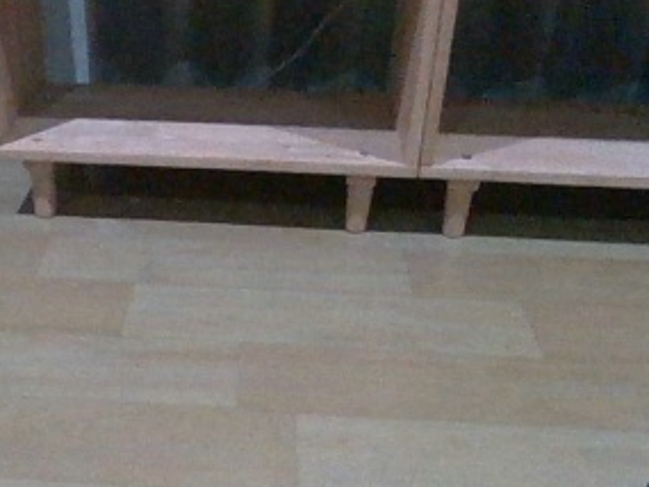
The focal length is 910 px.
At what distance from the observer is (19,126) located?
1.39 meters

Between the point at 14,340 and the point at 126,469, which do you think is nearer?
the point at 126,469

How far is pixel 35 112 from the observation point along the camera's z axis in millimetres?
1441

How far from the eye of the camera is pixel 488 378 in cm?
103.0

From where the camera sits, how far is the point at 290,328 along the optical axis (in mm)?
1083

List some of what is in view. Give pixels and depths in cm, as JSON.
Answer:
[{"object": "shelf", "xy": [422, 146], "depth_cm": 136.0}]

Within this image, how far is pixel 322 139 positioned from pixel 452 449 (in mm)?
641

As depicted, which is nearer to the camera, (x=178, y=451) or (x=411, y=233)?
(x=178, y=451)

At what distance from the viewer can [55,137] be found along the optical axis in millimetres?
1356

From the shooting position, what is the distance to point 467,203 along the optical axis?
4.470 ft

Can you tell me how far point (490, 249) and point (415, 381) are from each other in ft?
1.19

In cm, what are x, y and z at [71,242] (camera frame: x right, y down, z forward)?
(-35.2, -0.2, 123.7)

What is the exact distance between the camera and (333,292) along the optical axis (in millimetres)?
1172

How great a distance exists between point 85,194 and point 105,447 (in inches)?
23.84

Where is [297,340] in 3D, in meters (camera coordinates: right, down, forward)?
(-0.033, 0.113, 1.064)

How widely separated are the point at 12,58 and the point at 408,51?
0.59 metres

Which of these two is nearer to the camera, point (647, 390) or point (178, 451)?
point (178, 451)

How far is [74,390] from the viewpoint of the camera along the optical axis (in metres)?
0.94
